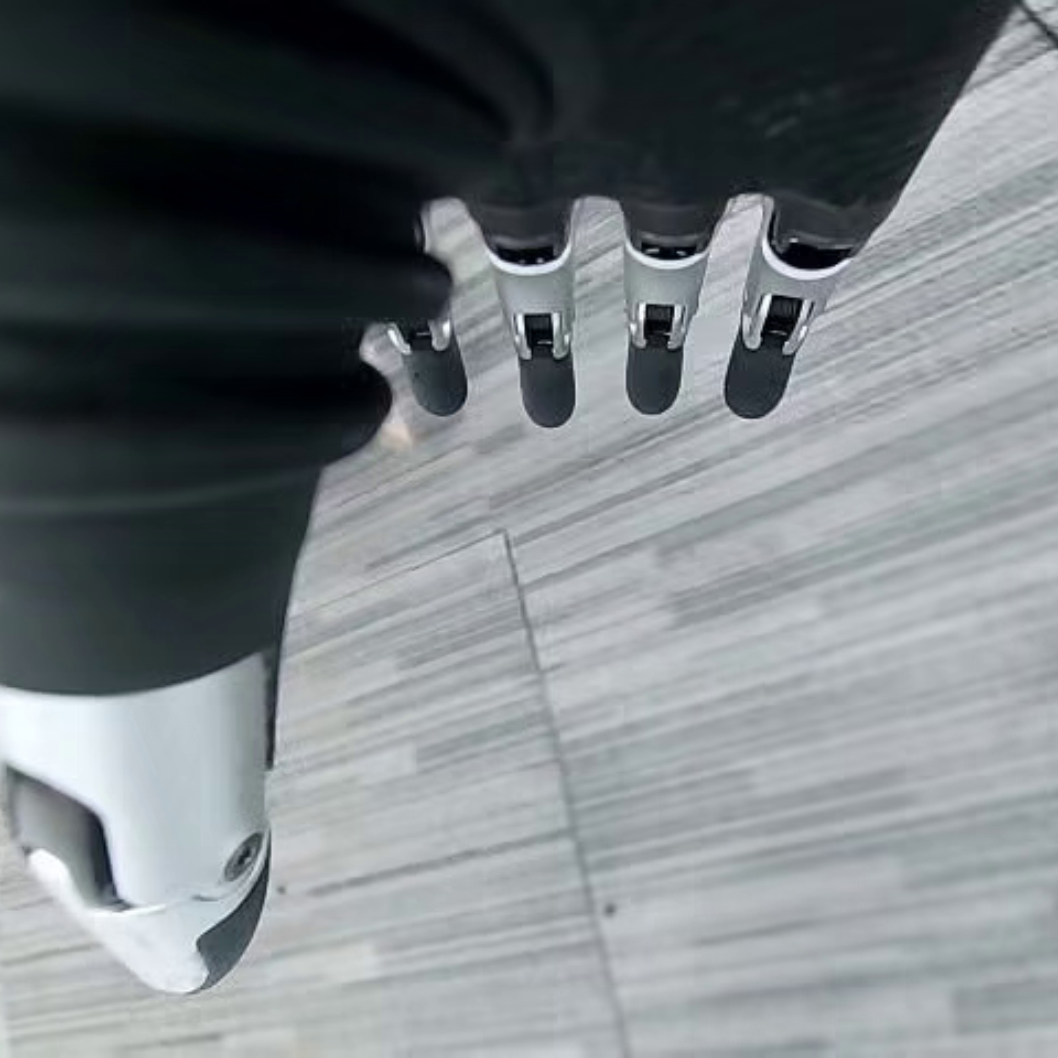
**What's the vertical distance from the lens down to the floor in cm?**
around 66.9 cm

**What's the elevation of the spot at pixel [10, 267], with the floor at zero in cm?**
around 64.2 cm

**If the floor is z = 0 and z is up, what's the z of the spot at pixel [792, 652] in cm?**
around 0.0 cm

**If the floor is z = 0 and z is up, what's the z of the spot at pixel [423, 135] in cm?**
around 62.5 cm

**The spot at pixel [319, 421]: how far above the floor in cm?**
around 61.6 cm

